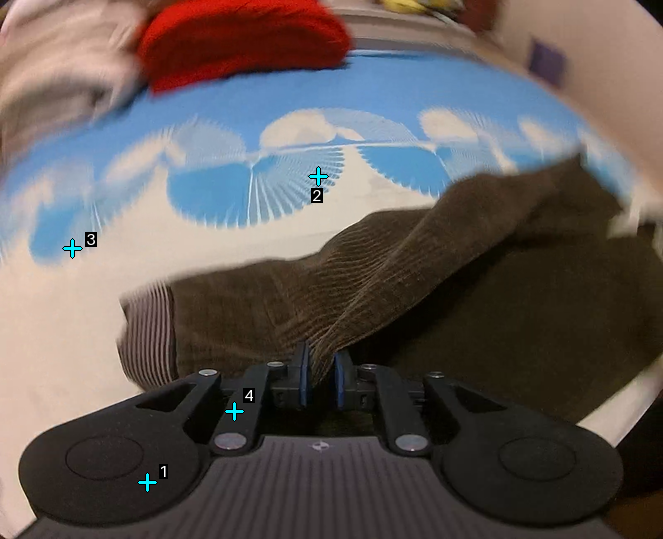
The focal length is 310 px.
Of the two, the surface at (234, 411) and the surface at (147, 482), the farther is the surface at (234, 411).
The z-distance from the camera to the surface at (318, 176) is 41 cm.
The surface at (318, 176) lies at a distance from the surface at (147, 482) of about 41 cm.
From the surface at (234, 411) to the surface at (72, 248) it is 43 cm.
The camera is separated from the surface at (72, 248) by 33 cm.
